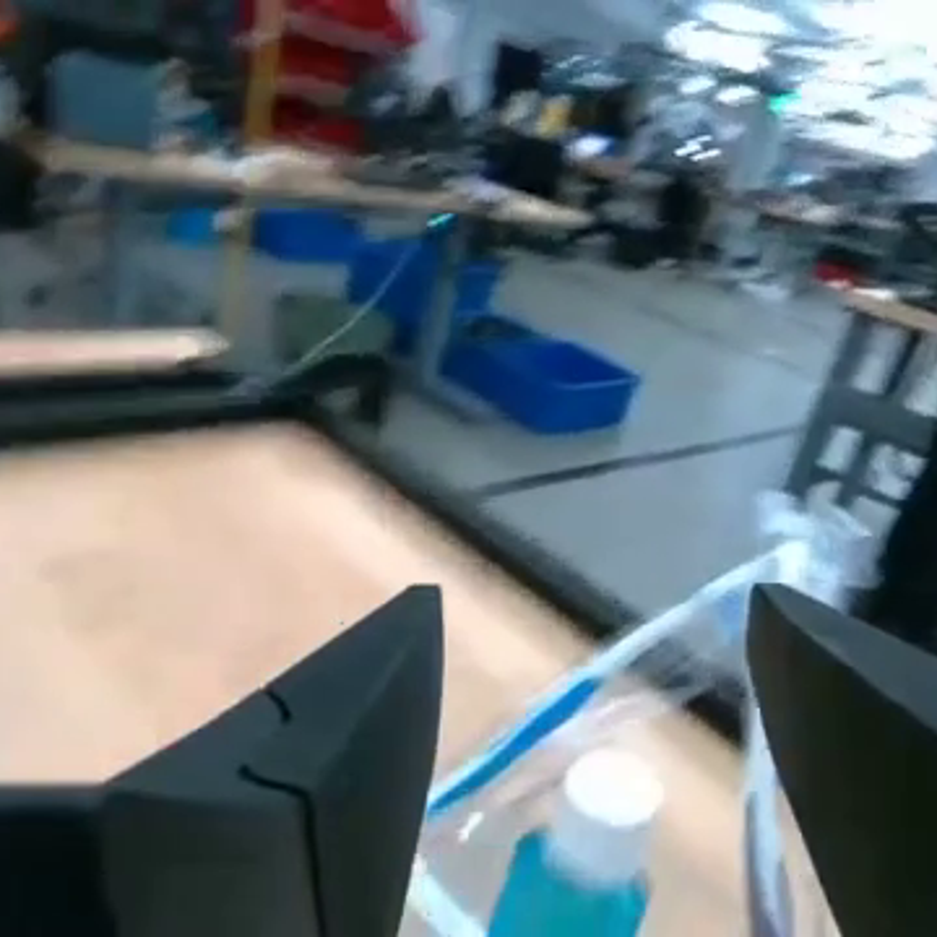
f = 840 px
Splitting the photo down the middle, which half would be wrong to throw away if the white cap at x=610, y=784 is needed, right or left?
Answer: right
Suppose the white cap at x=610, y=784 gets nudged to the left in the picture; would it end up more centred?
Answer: yes
